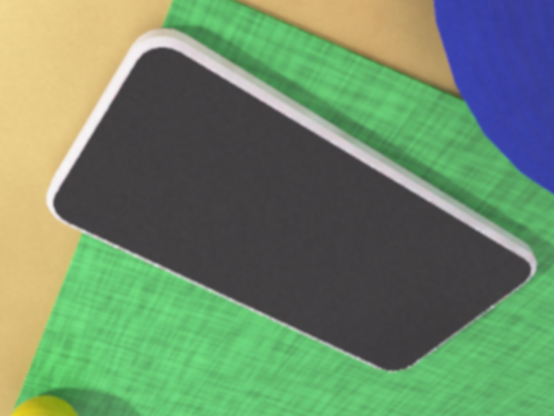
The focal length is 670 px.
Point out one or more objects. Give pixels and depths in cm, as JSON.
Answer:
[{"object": "phone", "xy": [278, 209], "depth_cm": 21.1}]

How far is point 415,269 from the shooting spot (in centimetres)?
23.1

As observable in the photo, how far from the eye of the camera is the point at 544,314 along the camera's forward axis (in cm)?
26.0

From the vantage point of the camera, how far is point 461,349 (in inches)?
10.67

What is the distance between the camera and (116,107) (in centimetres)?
18.5

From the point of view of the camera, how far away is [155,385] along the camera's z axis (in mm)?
278

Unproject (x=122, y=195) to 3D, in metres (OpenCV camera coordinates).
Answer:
(-0.048, -0.004, 0.205)

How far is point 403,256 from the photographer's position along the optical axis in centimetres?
22.6

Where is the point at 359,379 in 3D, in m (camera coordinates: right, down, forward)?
(0.034, 0.072, 0.281)

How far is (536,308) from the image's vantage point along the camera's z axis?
0.846 feet

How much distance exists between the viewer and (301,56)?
189mm
